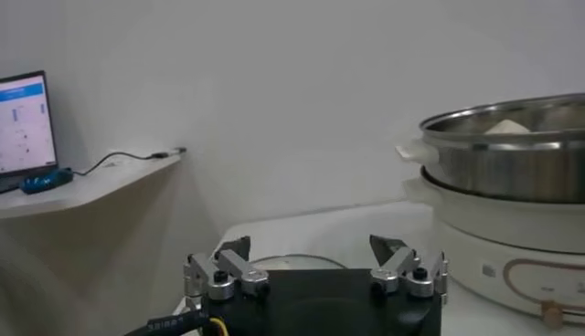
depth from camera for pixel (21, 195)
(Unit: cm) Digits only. 52.4
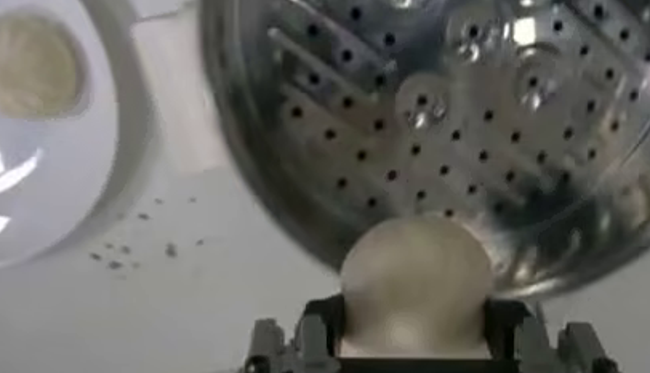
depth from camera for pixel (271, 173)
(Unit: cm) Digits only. 29.3
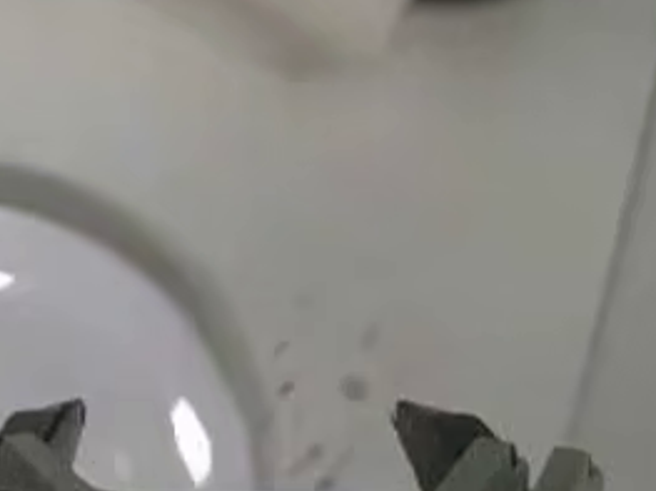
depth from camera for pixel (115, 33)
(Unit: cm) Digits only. 41.2
